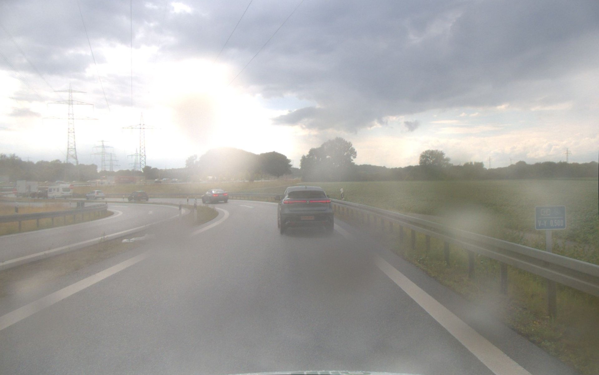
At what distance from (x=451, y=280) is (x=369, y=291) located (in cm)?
175

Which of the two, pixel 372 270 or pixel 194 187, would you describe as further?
pixel 194 187

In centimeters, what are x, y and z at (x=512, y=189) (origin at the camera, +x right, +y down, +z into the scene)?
(316, 8, 764)

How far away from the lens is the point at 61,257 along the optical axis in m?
10.9

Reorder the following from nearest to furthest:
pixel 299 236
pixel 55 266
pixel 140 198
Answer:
pixel 55 266, pixel 299 236, pixel 140 198

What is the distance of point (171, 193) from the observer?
24.7 m

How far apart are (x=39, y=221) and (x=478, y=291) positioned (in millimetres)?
24883

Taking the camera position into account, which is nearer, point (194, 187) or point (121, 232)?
point (121, 232)

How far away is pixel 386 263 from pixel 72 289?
18.8ft

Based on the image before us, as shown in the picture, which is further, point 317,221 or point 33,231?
point 33,231

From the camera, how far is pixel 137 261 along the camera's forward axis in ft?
33.5

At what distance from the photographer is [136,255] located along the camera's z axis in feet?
37.5

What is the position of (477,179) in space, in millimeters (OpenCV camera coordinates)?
(2659, -67, 7753)

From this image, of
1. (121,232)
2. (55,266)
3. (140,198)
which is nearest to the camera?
(55,266)

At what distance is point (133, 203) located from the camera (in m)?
66.5

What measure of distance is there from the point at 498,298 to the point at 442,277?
1.46m

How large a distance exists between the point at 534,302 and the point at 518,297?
337 mm

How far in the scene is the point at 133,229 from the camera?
20.6 metres

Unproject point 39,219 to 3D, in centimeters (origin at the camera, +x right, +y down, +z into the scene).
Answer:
(-1380, 175, 2621)

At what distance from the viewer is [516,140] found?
25.1 feet

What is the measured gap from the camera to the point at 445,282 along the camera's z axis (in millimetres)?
8218

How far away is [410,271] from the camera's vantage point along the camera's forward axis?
29.4ft

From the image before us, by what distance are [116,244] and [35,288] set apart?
665 centimetres
